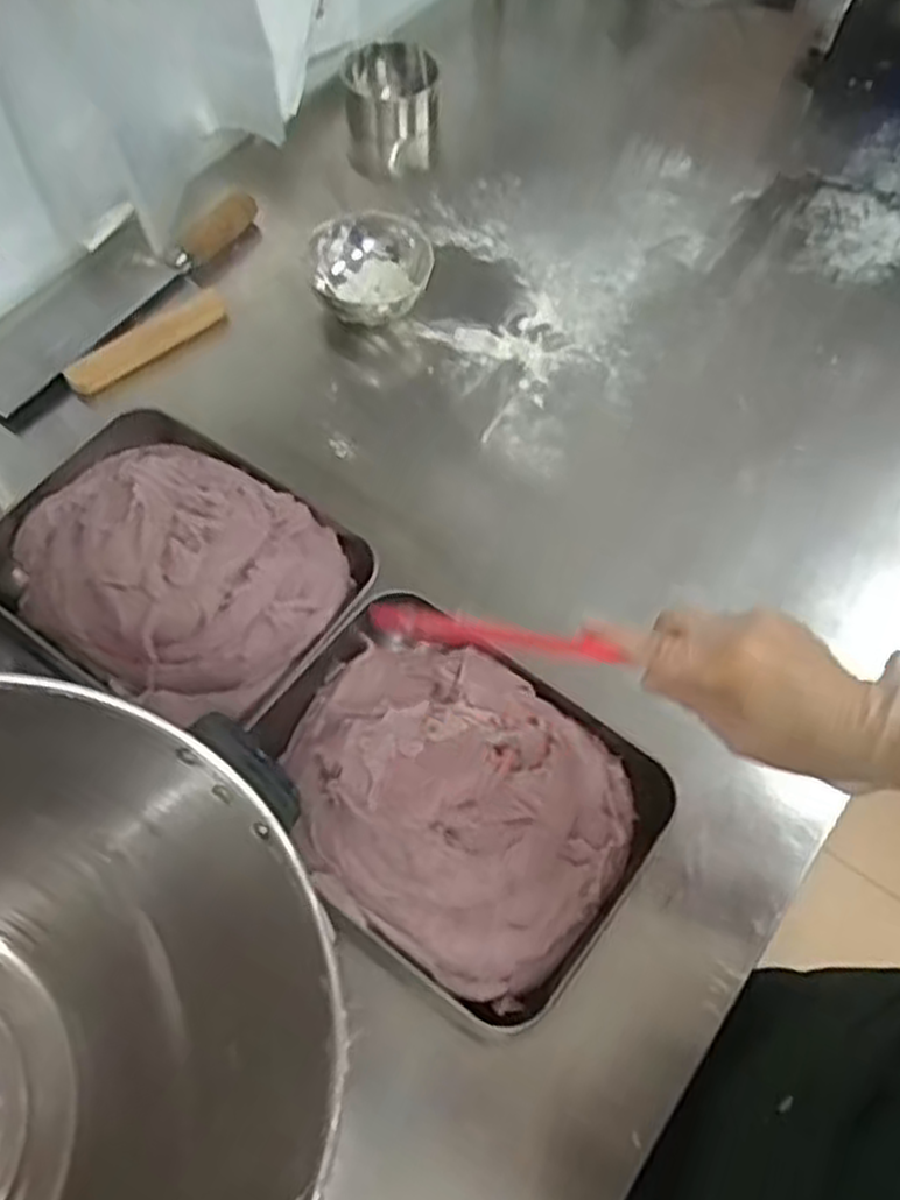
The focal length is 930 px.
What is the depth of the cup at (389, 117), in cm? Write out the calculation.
Edges: (389, 40), (389, 178)
Physical span ~ 14.6 cm
Apparent span = 178 - 40 = 138 px
Depth = focal length * physical span / apparent span = 930 * 14.6 / 138 = 98.4 cm
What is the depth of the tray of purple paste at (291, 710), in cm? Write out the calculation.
Edges: (256, 714), (589, 954)
Physical span ~ 26.1 cm
Apparent span = sqrt((589 - 256)**2 + (954 - 714)**2) = 410 px
Depth = focal length * physical span / apparent span = 930 * 26.1 / 410 = 59.2 cm
